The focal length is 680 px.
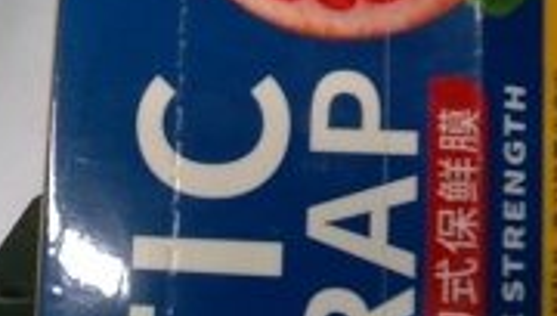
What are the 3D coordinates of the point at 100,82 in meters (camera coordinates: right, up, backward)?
(-0.019, 0.008, -0.072)

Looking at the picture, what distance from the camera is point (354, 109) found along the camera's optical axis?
0.234 feet

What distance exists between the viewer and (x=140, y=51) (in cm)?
7.2

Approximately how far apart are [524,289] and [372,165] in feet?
0.07

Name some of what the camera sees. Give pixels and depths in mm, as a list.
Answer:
- box (301, 190): 70 mm

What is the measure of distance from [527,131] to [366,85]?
0.02m

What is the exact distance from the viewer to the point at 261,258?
70 millimetres

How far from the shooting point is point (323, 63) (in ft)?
0.24

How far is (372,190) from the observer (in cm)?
7.1

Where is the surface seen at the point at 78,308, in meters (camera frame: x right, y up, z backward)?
(-0.021, -0.016, -0.070)

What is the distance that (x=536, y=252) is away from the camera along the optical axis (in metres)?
0.07

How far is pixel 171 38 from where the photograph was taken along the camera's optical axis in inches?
2.84

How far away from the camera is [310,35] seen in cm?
7.2
